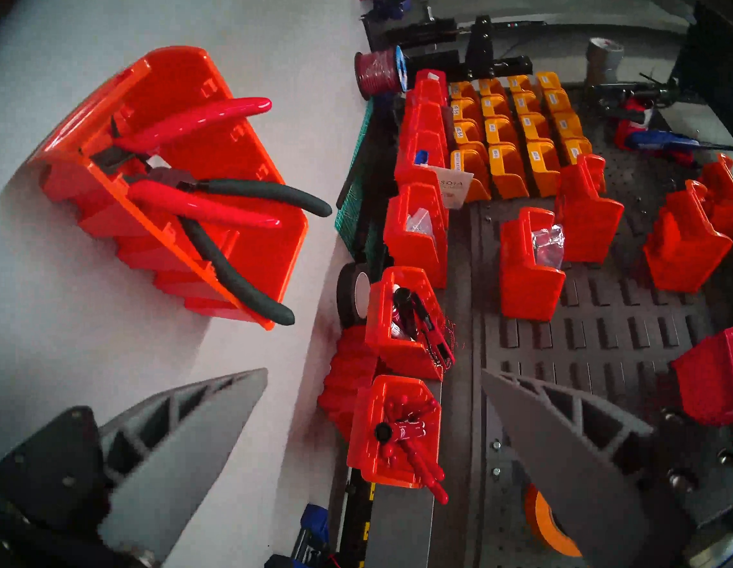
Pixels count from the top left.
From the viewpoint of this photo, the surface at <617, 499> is 2 inches away.
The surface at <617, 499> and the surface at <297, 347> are 14 inches apart.
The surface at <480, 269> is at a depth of 22 inches.
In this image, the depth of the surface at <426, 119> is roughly 24 inches.
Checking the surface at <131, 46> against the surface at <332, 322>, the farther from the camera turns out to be the surface at <332, 322>.
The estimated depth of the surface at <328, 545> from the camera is 15 inches.
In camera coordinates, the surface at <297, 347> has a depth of 15 inches.
